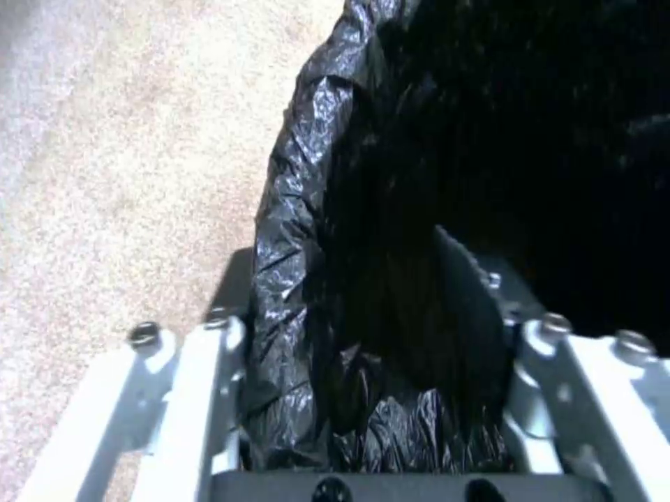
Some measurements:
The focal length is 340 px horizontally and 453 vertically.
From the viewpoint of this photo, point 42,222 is 36.7cm away.
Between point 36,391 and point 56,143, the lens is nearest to point 36,391.
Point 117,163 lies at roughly 39.6cm from the camera.
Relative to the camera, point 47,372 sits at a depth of 32.7cm.
